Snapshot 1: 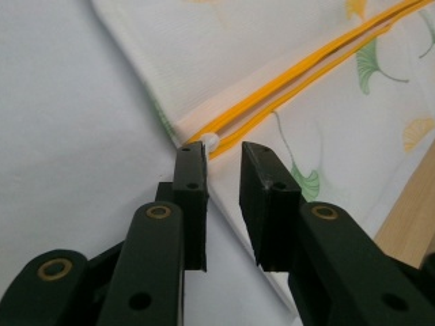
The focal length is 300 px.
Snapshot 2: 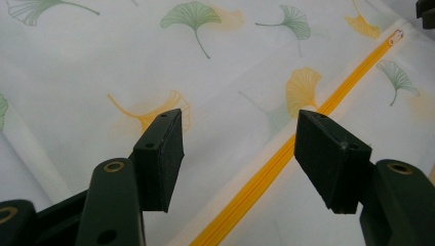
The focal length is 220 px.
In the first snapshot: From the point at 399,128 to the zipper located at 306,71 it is 10.6 centimetres.
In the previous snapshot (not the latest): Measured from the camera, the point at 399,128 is 24.7 centimetres away.
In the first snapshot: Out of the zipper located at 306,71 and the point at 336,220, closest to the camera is the point at 336,220.
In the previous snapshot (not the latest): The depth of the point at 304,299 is 7.2 centimetres.
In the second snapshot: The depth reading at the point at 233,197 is 15.8 centimetres.
